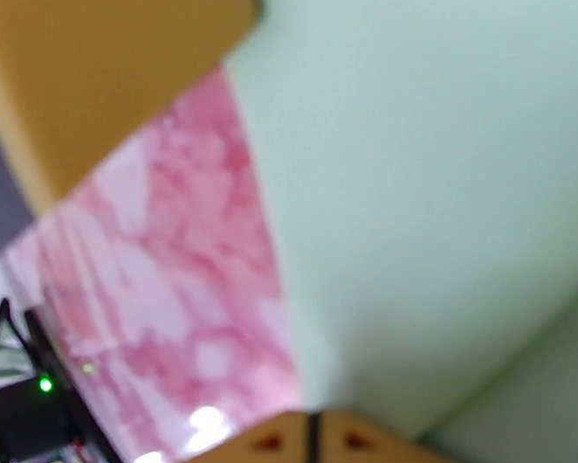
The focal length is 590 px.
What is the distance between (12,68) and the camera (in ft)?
0.19

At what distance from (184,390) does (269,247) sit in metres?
0.09

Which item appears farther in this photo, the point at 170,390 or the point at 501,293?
the point at 170,390

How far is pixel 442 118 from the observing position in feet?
0.20

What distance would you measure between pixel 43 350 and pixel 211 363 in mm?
337

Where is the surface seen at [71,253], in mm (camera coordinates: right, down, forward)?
(-96, 12, 245)

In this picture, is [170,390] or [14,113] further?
[170,390]

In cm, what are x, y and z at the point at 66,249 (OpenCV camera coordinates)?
(-10.0, 1.0, 25.0)

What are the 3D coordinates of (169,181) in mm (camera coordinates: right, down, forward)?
(-27, -11, 128)

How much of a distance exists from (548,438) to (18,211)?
2.80 inches

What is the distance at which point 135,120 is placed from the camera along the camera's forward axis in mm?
69

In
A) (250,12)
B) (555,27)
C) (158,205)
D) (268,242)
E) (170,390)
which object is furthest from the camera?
(170,390)

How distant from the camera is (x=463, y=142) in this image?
0.196 ft

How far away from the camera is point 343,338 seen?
3.49 inches

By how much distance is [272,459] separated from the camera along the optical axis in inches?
3.06

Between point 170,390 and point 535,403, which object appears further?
point 170,390

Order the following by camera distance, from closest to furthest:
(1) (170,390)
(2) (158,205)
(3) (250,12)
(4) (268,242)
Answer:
(3) (250,12)
(4) (268,242)
(2) (158,205)
(1) (170,390)

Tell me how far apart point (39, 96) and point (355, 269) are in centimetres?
4.7

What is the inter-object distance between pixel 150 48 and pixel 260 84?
0.02m

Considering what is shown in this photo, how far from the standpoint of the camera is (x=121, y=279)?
7.29 inches

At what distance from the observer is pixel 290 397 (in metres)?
0.11

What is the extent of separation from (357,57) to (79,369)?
319mm

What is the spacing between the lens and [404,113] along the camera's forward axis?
0.07 metres
